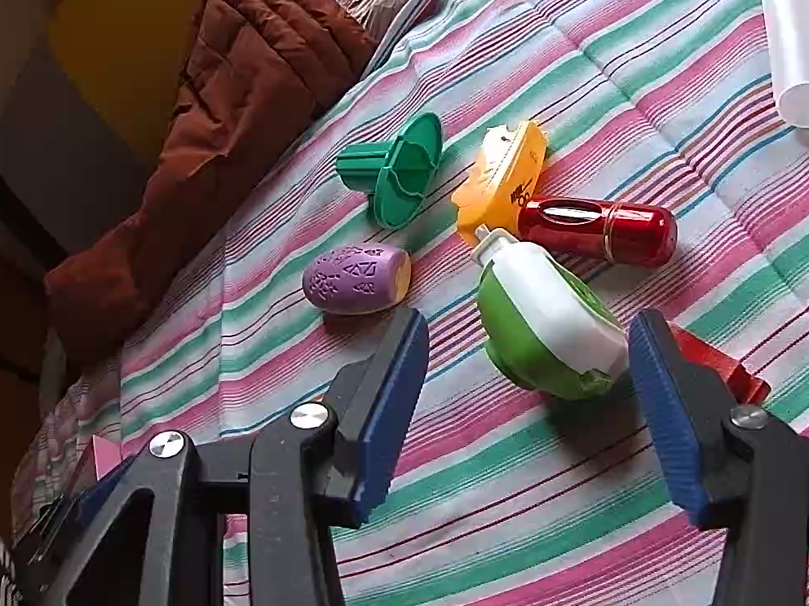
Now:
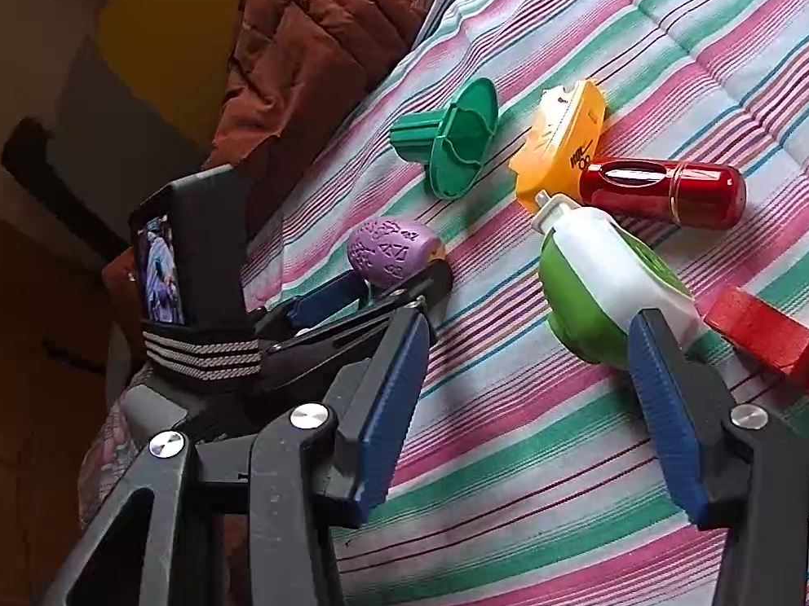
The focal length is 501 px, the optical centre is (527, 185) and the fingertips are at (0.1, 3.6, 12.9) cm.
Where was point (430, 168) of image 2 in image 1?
[374, 198]
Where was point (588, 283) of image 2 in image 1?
[525, 313]
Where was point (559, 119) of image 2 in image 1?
[501, 157]
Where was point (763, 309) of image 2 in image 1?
[691, 341]
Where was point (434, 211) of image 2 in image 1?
[376, 239]
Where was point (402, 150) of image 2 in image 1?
[347, 178]
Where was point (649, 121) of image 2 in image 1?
[588, 163]
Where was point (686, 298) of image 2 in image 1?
[617, 330]
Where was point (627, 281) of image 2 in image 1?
[564, 312]
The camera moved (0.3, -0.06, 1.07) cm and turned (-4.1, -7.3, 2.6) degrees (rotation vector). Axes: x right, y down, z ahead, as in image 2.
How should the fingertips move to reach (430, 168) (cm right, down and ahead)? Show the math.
Same point in image 1: (374, 198)
Lens distortion: too large to triangulate
Estimated depth ≈ 27.4 cm
Right of the camera = (x - centre x) × depth / focal length = (430 - 527) × 27.4 / 501 = -5.3 cm
Down from the camera = (y - centre y) × depth / focal length = (168 - 185) × 27.4 / 501 = -0.9 cm
Offset = (right, down, depth) - fingertips = (-5.3, -0.9, 27.4) - (0.1, 3.6, 12.9) = (-5.4, -4.5, 14.5) cm
Between the fingers? no
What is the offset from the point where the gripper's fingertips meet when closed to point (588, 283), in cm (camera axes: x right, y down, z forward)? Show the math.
Same point in image 1: (525, 313)
Lens distortion: small
With the camera's turn undone = (525, 313) rotated by (4.1, 7.3, -2.6) degrees = (594, 275)
Shift in y = 275 - 283 = -8 px, too small to triangulate
Estimated depth ≈ 16.0 cm
Right of the camera = (x - centre x) × depth / focal length = (588 - 527) × 16.0 / 501 = 1.9 cm
Down from the camera = (y - centre y) × depth / focal length = (283 - 185) × 16.0 / 501 = 3.1 cm
Offset = (right, down, depth) - fingertips = (1.9, 3.1, 16.0) - (0.1, 3.6, 12.9) = (1.8, -0.5, 3.1) cm
Between the fingers? no
